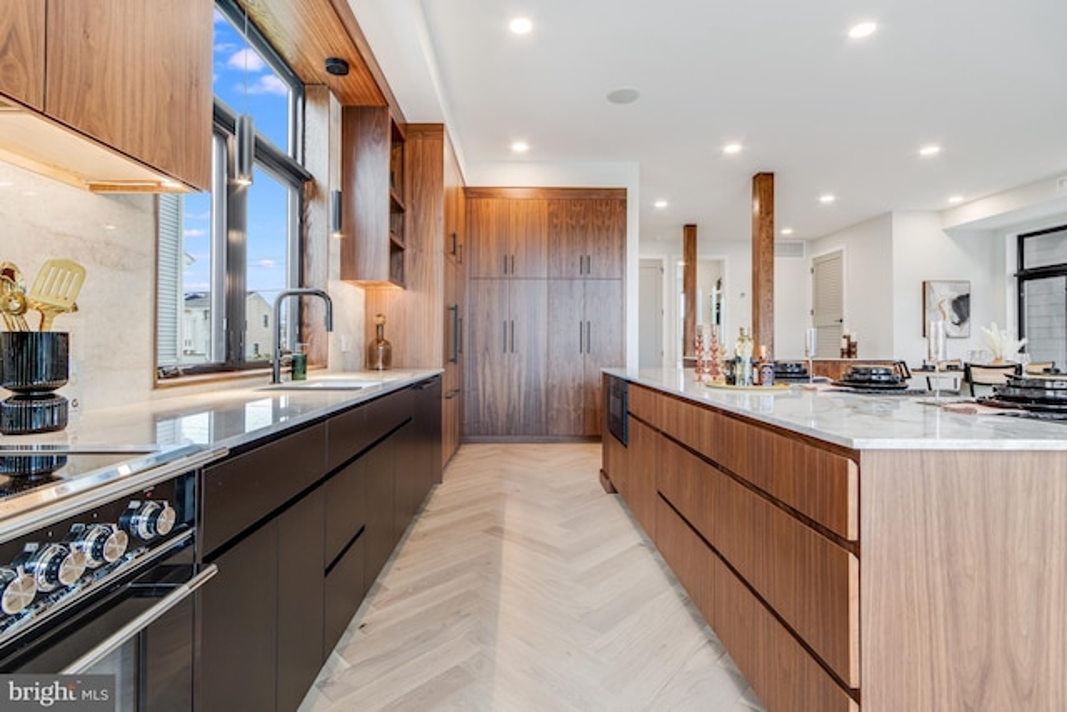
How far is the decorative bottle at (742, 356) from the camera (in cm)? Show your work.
Opposite edges: (743, 327), (743, 386)
Actual span ≈ 26.8 cm
Apparent span = 386 - 327 = 59 px
Focal length ≈ 510 px
Distance = focal length * actual span / apparent span = 510 * 26.8 / 59 = 231.7 cm
